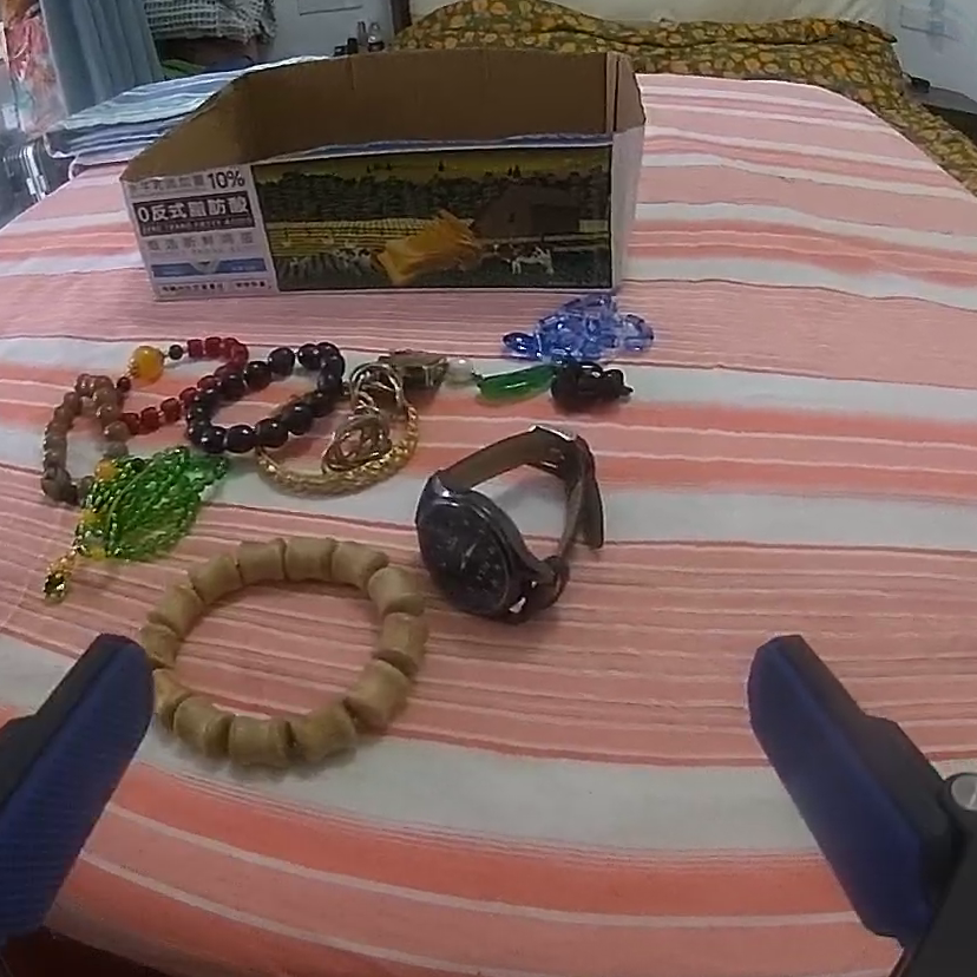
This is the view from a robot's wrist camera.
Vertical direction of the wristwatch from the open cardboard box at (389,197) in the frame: down
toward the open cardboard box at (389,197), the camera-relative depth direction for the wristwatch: farther
